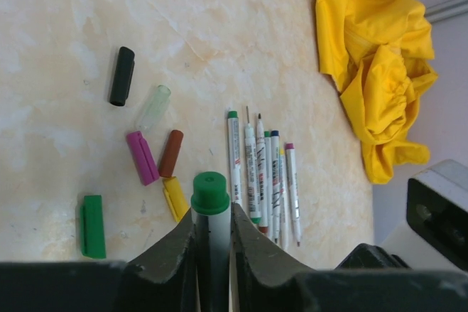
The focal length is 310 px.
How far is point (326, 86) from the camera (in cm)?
51.8
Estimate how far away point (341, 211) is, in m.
0.54
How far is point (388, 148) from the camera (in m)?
0.63
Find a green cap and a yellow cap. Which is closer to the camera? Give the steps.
Green cap: pixel (209, 200), depth ≈ 9.7 cm
Yellow cap: pixel (172, 191), depth ≈ 24.8 cm
Comparison: 9.7 < 24.8
Answer: green cap
